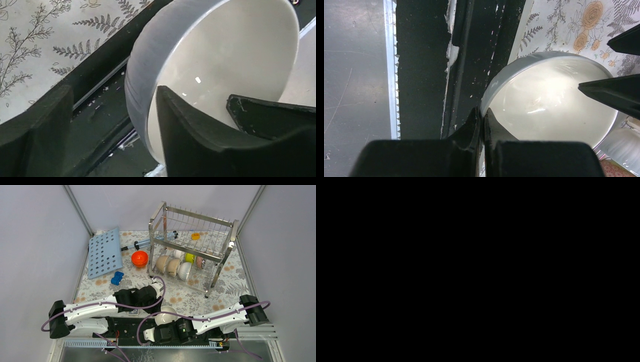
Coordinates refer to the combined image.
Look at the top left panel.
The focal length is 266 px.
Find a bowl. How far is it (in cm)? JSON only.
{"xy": [221, 45], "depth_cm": 19.7}
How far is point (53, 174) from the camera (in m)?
0.107
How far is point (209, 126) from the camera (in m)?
0.086
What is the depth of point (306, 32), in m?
0.327
